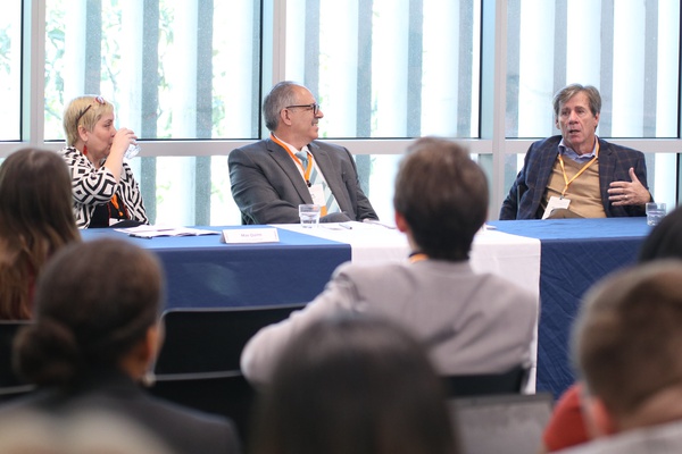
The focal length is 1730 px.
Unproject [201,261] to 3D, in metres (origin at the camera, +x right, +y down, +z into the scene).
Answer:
(-0.49, 0.12, 6.12)

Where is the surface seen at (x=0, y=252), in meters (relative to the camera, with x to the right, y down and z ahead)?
(-0.85, 0.06, 4.32)

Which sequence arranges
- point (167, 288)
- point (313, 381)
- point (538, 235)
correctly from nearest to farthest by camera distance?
point (313, 381) < point (167, 288) < point (538, 235)

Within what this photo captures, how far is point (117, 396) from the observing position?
224 centimetres

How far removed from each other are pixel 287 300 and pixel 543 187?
11.0ft

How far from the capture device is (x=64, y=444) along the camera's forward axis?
33.9 inches

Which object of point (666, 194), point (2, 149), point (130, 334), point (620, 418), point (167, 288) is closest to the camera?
point (620, 418)

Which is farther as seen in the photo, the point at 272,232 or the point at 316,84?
the point at 316,84

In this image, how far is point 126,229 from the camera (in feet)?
23.3

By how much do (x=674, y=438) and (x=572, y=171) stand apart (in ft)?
25.6

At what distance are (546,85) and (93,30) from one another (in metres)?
3.49

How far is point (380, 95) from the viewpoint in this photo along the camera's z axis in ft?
37.8

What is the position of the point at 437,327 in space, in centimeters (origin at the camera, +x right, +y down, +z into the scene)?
(19, 20, 340)

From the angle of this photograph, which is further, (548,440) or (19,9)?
(19,9)

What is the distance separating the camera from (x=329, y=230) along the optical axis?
7.31m

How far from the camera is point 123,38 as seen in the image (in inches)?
406

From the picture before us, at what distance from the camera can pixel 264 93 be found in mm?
10937

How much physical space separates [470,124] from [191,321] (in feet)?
25.8

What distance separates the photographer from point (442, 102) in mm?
11788

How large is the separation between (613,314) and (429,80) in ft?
32.5

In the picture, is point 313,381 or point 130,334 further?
point 130,334

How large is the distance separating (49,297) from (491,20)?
9.56 meters

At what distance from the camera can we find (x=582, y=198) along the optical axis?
9.36 metres
